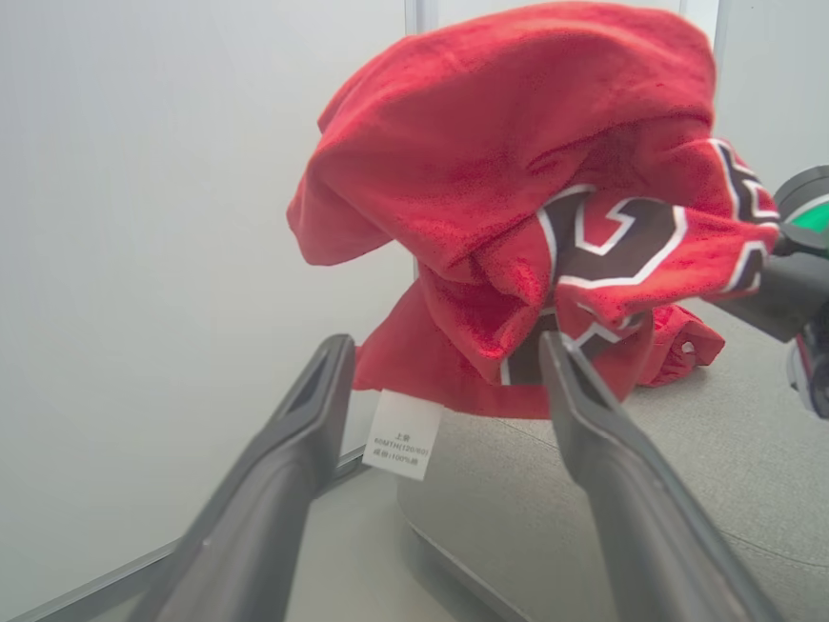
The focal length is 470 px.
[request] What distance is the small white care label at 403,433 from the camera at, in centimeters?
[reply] 16.7
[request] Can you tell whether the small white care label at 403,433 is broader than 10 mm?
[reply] yep
